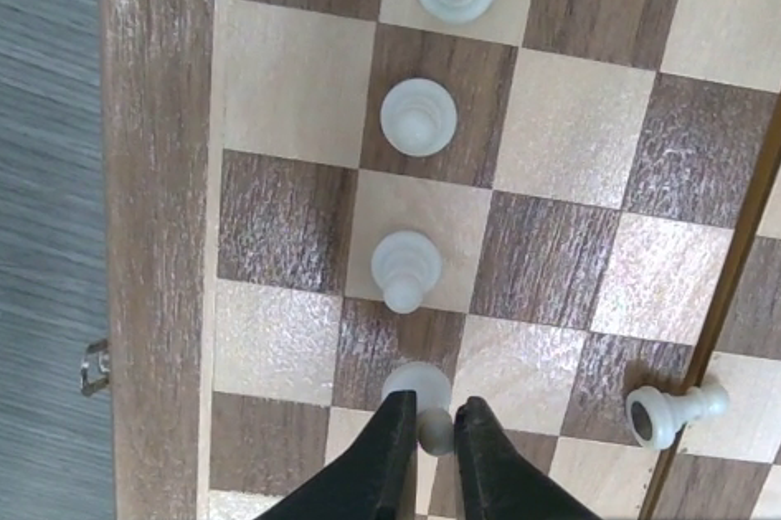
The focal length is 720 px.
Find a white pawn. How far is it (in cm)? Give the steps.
Position in the image: (662, 411)
Edge pixels: (628, 419), (712, 416)
Size in the image = sqrt((712 - 628)^2 + (419 - 416)^2) = 84 px
True size ≈ 2.1 cm
Distance from the camera = focal length * true size / size in the image = 720 * 2.1 / 84 = 18.0 cm
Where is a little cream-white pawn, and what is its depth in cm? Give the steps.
Position in the image: (405, 263)
Edge pixels: (383, 295), (426, 238)
Size in the image = sqrt((426 - 383)^2 + (295 - 238)^2) = 71 px
True size ≈ 1.6 cm
Distance from the camera = focal length * true size / size in the image = 720 * 1.6 / 71 = 16.2 cm
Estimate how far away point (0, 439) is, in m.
0.212
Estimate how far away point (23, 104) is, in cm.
17.4
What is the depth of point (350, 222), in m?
0.163
